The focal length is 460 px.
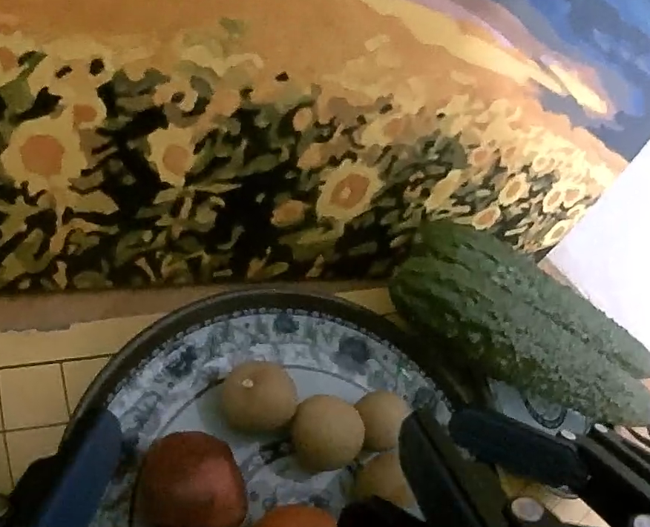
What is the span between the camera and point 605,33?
15.1cm

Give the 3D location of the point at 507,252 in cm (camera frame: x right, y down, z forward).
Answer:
(9.2, -0.7, 21.6)

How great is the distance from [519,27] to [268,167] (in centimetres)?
10.5

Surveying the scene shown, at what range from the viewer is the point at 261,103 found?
12.6 centimetres

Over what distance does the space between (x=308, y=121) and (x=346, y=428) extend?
10.1 cm

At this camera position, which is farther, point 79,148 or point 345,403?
point 345,403

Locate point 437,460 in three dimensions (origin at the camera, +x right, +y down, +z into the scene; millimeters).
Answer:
(26, 43, 92)

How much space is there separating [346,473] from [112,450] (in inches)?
3.71

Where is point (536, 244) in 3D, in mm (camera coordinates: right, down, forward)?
(150, -15, 295)

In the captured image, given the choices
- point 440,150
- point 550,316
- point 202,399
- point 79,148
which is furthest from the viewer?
point 550,316

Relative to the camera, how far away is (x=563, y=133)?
200 mm

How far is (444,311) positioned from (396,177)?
5.6 centimetres

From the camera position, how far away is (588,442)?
0.146 meters

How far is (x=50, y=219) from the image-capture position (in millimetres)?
123

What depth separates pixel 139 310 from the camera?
0.164 meters

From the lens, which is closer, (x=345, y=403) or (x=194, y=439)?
(x=194, y=439)

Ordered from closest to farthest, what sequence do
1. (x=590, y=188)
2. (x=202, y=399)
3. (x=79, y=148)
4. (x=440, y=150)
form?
1. (x=79, y=148)
2. (x=202, y=399)
3. (x=440, y=150)
4. (x=590, y=188)

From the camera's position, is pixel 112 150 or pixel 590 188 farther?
pixel 590 188

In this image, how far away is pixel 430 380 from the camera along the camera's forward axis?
0.629 ft

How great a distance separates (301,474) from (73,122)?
0.137 m

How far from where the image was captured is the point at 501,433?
0.156 m

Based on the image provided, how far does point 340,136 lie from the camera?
15.0cm

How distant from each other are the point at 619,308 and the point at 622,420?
0.173 meters
